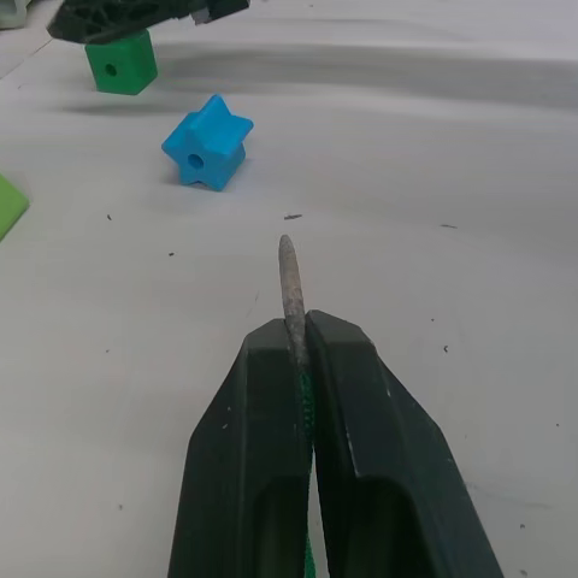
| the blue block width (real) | 32 mm |
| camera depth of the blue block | 194 mm |
